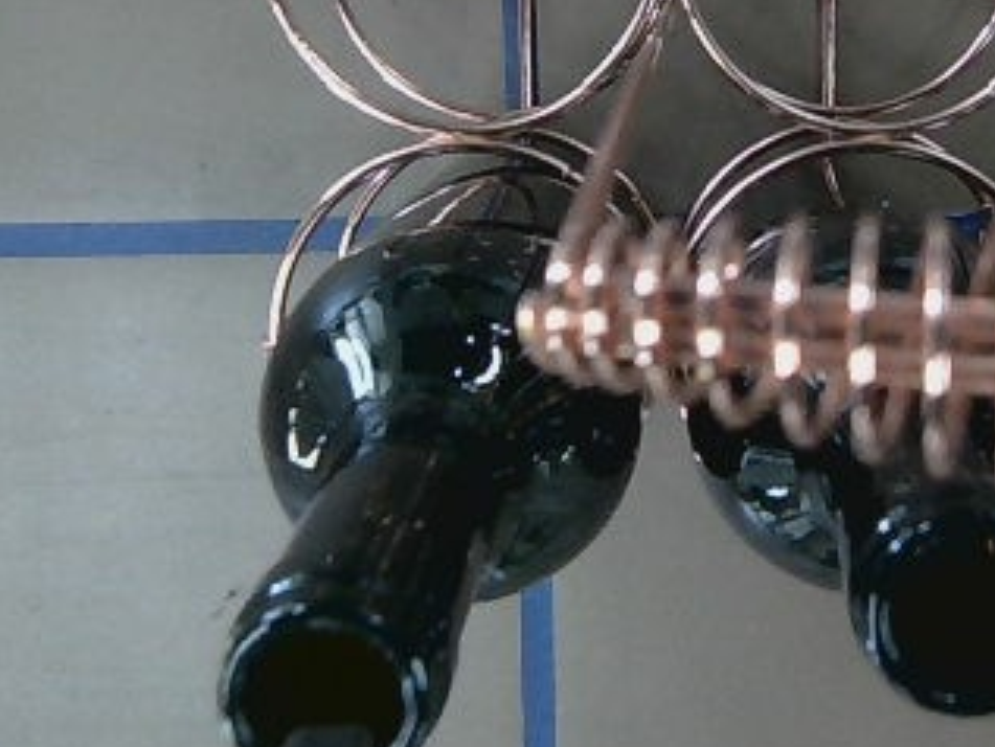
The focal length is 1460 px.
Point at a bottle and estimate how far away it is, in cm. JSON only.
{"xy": [453, 525], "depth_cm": 20.6}
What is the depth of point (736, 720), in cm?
44.6
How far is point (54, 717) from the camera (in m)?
0.448
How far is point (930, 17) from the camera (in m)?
0.419
